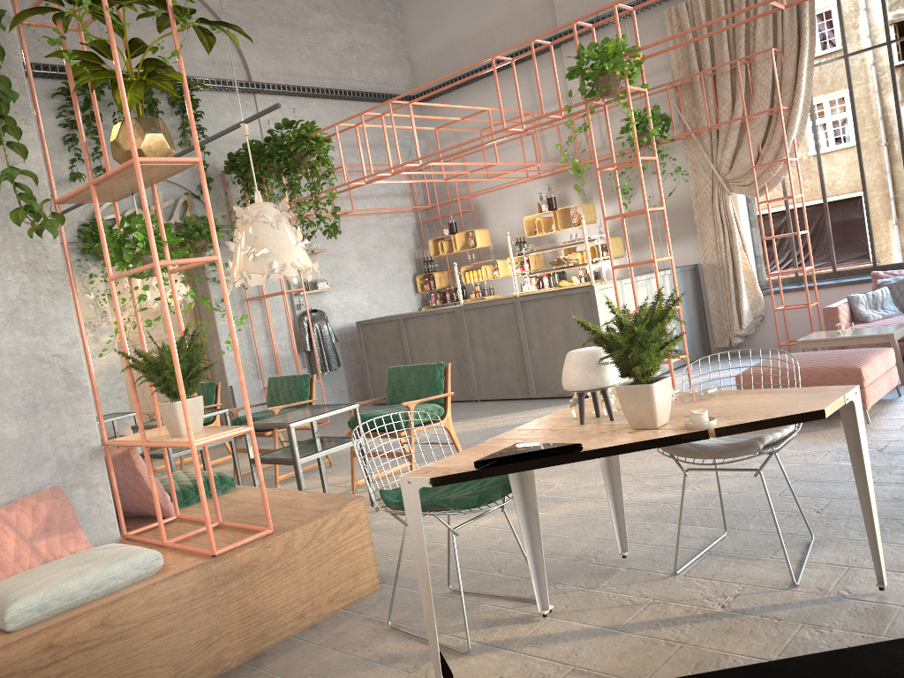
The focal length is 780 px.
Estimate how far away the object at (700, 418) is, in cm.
282.8
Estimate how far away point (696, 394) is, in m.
3.34
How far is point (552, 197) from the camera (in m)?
10.95
